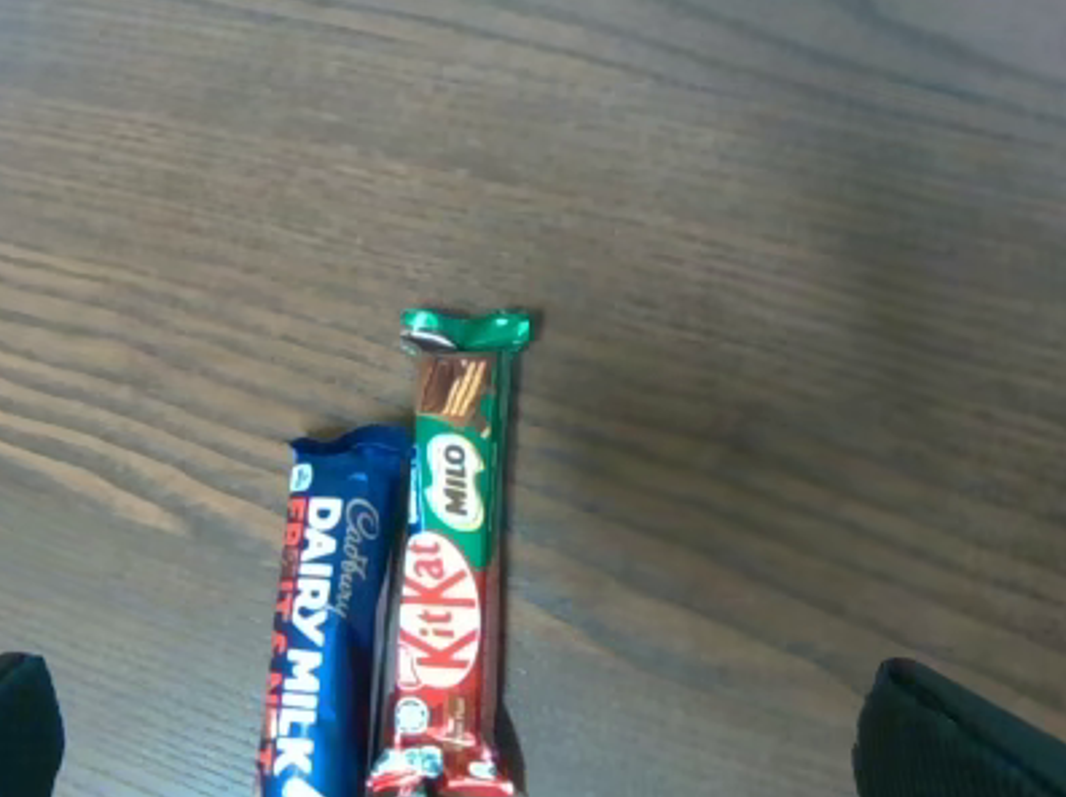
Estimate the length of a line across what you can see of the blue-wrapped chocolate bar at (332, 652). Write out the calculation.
Physical span: about 2.8 cm
Edge pixels: (271, 645), (372, 658)
Apparent span = sqrt((372 - 271)^2 + (658 - 645)^2) = 102 px
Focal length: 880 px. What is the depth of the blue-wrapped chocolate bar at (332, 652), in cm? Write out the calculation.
Depth = focal length * physical span / apparent span = 880 * 2.8 / 102 = 24.2 cm
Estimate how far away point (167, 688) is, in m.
0.258
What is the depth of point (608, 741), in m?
0.238
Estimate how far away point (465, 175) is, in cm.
29.8
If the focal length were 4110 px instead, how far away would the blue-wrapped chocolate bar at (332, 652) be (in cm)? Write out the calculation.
Depth = focal length * physical span / apparent span = 4110 * 2.8 / 102 = 112.8 cm
